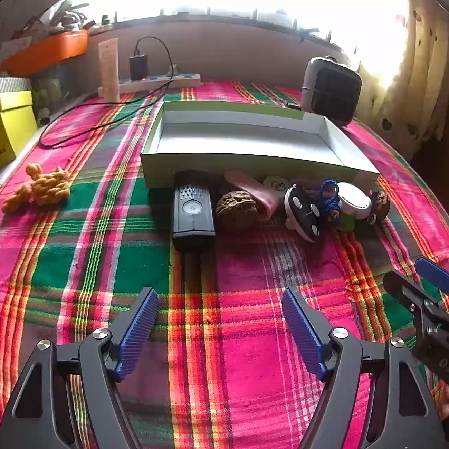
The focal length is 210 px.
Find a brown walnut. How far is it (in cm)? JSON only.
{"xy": [235, 209], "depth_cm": 14.3}
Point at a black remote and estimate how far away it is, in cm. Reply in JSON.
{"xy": [193, 209], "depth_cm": 13.8}
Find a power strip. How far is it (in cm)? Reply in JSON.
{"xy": [158, 81], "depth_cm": 38.4}
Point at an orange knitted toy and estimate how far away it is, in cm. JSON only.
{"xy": [44, 188], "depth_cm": 14.9}
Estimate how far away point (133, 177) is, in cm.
18.8
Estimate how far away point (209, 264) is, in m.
0.139
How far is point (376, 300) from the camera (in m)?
0.127
